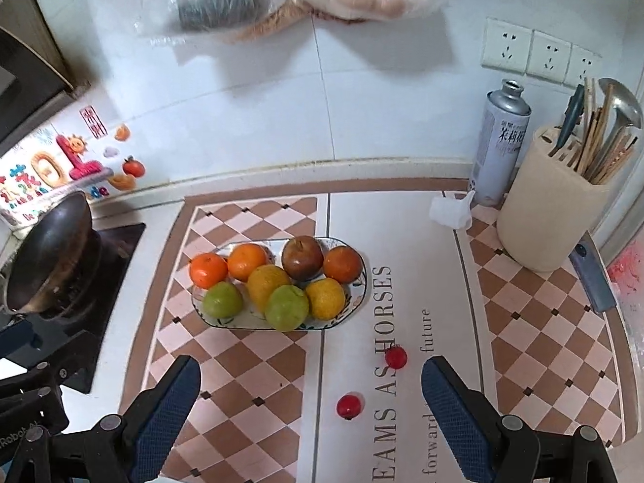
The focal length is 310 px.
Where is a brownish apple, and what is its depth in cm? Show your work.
Position in the image: (302, 255)
Endpoints: (282, 265), (322, 251)
Size in the image = sqrt((322 - 282)^2 + (265 - 251)^2) = 42 px
True size: about 6.1 cm
Distance = focal length * true size / size in the image = 310 * 6.1 / 42 = 45.0 cm
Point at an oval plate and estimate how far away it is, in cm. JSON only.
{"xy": [247, 320], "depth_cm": 45.3}
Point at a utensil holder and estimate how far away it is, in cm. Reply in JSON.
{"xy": [548, 208], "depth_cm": 32.7}
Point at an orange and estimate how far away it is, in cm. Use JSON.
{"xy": [206, 268], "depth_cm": 45.1}
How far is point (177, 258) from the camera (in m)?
0.56
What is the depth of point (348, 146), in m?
0.54
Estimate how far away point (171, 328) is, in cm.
47.7
